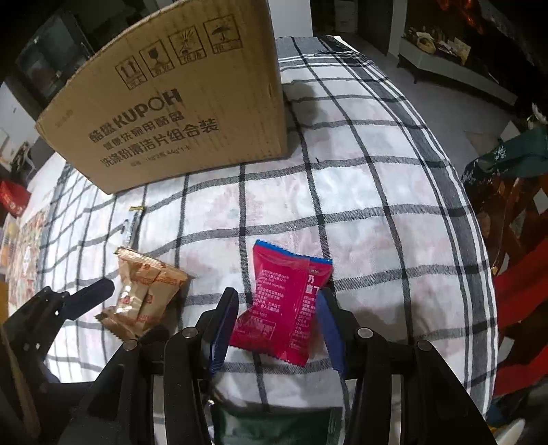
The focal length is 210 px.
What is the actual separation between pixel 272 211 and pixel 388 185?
4.06 inches

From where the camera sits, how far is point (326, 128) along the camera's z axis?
19.4 centimetres

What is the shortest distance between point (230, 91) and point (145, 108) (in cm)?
6.4

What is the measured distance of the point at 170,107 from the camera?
0.115 m

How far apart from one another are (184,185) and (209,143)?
0.197 ft

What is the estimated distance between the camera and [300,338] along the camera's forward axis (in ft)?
0.386

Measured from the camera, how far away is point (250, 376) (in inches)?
5.05

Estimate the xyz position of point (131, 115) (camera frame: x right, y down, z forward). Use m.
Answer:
(-0.110, -0.090, 0.111)

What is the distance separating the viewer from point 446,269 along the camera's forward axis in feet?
0.427

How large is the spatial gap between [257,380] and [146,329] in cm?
9.0

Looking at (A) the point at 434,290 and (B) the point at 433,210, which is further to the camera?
(B) the point at 433,210

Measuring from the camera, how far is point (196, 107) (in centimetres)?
11.9

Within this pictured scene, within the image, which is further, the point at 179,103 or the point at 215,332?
the point at 179,103

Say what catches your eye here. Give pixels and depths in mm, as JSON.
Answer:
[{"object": "red snack packet", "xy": [283, 305], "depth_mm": 121}]

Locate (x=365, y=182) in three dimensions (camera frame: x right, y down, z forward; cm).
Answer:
(7.6, -4.6, 16.6)

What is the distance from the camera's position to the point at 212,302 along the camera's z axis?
5.94 inches

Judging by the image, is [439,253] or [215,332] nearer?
[215,332]

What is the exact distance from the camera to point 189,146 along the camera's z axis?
15.6 cm
